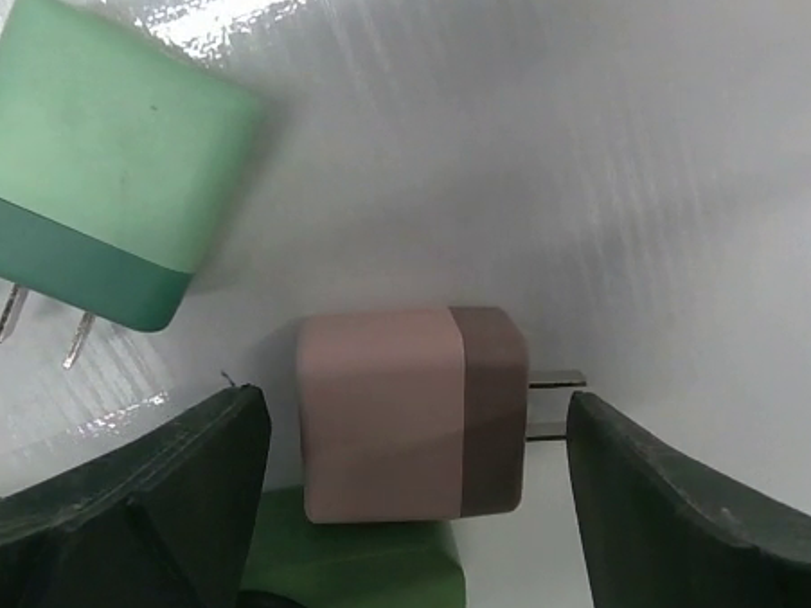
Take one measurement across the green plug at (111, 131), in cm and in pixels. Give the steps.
Physical size ≈ 4.6 cm
Endpoints: (45, 295), (149, 38)
Size in pixels = √((149 - 45)² + (295 - 38)²) = 277 px
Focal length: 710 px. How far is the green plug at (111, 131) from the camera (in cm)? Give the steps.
Distance from the camera = focal length · physical size / size in pixels = 710 · 4.6 / 277 = 11.8 cm
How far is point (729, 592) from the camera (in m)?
0.064
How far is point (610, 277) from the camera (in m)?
0.162
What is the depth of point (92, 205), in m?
0.114
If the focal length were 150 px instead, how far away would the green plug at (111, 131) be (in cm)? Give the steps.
Distance from the camera = focal length · physical size / size in pixels = 150 · 4.6 / 277 = 2.5 cm
